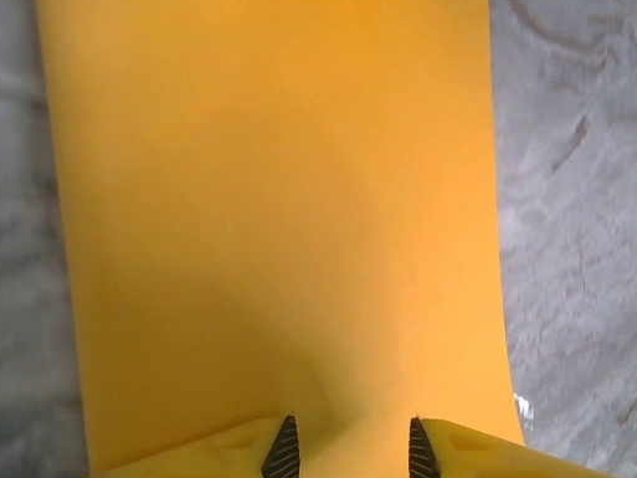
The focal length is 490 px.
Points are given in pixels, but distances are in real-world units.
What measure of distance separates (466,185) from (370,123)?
0.032m

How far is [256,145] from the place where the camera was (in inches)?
3.38

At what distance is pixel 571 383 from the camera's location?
0.155 meters

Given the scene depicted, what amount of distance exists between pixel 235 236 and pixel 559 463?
0.062 meters

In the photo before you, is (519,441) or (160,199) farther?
(519,441)

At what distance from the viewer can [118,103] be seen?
0.073m

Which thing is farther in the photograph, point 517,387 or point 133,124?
point 517,387

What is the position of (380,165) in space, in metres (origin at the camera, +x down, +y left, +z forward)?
(-0.015, -0.013, 0.101)

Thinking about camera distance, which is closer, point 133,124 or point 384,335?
point 133,124

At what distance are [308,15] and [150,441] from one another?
7.8cm

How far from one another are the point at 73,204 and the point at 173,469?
0.040 metres

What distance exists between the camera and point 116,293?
0.245 ft

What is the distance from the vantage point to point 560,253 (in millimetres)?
143

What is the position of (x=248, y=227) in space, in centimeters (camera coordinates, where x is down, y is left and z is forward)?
(-0.2, 1.2, 8.6)

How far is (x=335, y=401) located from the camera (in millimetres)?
101

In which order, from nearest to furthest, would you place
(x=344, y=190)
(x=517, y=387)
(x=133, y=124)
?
1. (x=133, y=124)
2. (x=344, y=190)
3. (x=517, y=387)

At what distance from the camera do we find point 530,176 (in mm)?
131

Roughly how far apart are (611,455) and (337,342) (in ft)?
0.493

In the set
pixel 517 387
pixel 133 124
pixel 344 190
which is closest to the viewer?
pixel 133 124

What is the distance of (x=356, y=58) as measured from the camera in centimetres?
9.6

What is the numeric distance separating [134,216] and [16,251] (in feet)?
0.052

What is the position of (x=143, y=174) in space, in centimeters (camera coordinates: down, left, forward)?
(-1.0, 2.6, 7.5)

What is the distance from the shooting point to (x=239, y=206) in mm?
85
